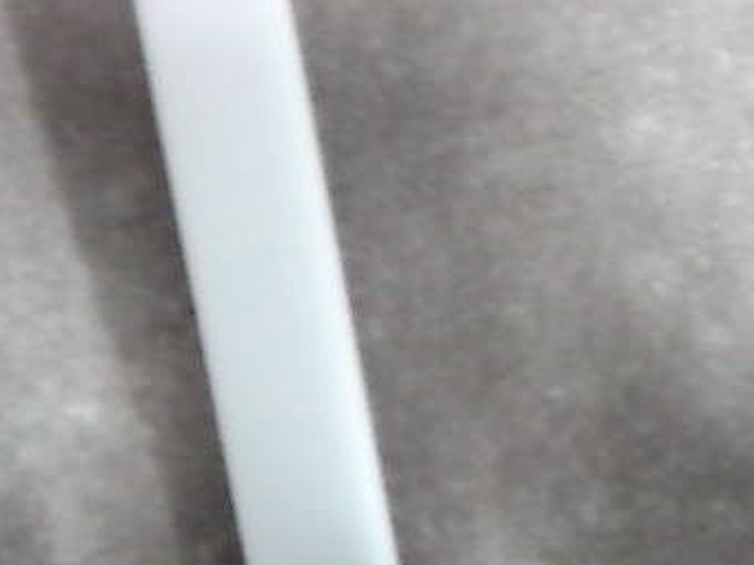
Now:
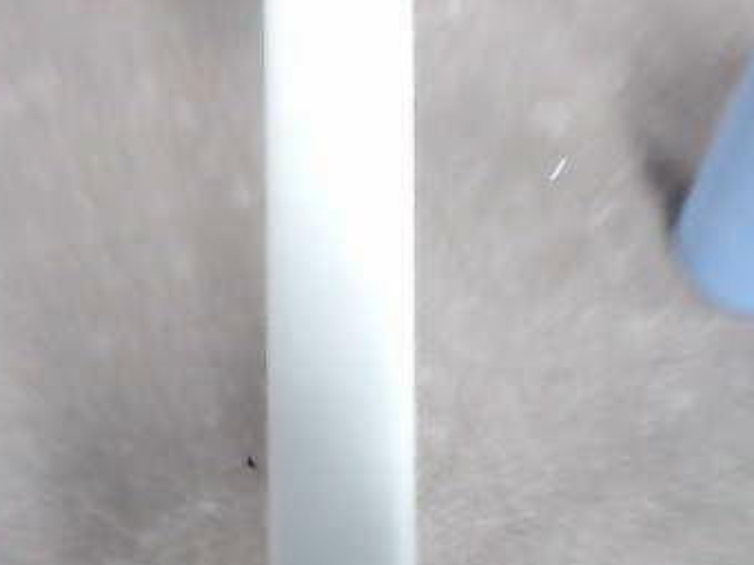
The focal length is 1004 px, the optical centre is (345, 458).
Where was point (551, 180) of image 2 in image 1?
out of view
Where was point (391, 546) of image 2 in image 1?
moved
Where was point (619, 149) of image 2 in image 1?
out of view
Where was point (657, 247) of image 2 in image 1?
out of view
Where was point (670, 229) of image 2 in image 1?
out of view
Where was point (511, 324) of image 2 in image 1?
out of view
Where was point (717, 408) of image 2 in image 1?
out of view
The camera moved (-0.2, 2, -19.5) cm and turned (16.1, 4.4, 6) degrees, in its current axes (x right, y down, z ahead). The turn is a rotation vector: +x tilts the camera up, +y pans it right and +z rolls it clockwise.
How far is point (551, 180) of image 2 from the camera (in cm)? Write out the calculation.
Same point in image 1: out of view, so can't triangulate
Depth ≈ 39.2 cm
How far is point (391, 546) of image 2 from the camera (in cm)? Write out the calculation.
Same point in image 1: it moved, so can't triangulate
Depth ≈ 11.6 cm
